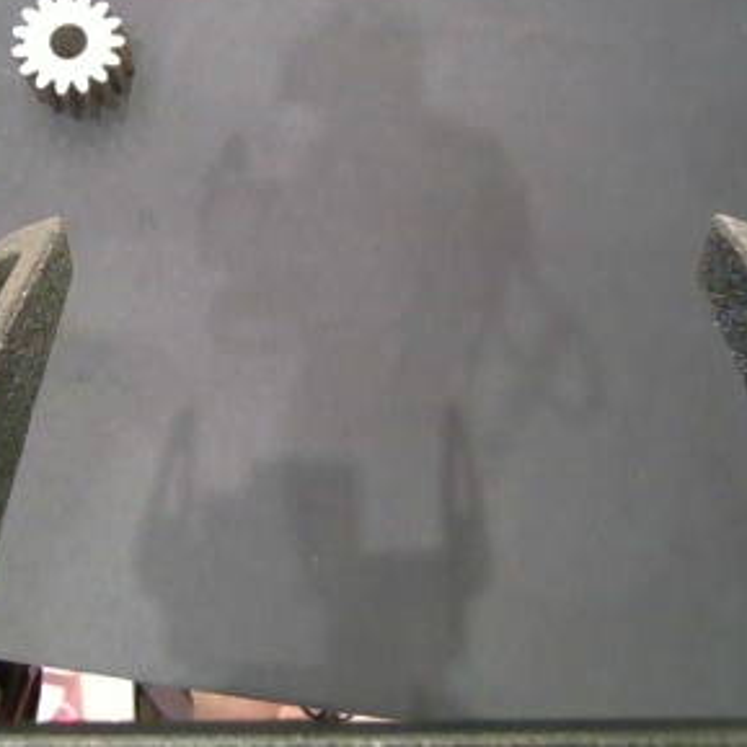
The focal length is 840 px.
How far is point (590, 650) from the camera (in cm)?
31.7
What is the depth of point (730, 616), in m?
0.32
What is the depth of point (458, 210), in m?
0.34
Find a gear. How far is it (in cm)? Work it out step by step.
Location: (71, 50)
Endpoints: (38, 2), (110, 103)
Size in pixels = √((110 − 38)² + (103 − 2)²) = 124 px
True size ≈ 4.6 cm
Depth = focal length × true size ÷ size in pixels = 840 × 4.6 ÷ 124 = 31.2 cm
